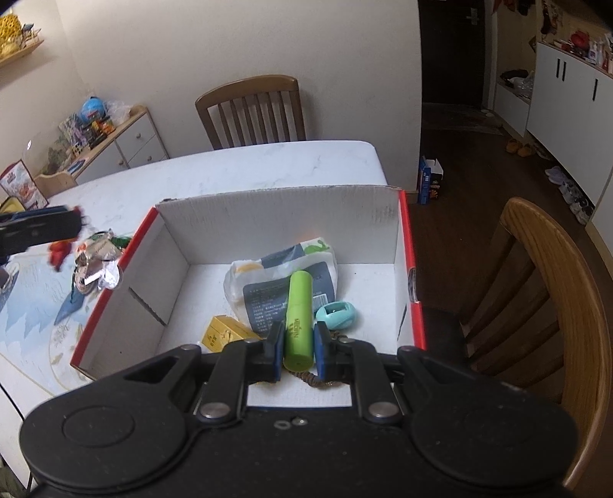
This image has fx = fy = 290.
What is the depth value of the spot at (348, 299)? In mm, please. around 286 mm
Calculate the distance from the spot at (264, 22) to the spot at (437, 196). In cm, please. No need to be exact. around 123 cm
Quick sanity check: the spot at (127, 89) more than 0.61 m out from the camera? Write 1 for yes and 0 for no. 1
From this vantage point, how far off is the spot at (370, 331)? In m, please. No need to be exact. around 0.26 m
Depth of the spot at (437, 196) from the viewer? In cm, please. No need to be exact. around 143 cm
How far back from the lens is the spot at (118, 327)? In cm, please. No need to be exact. around 23 cm
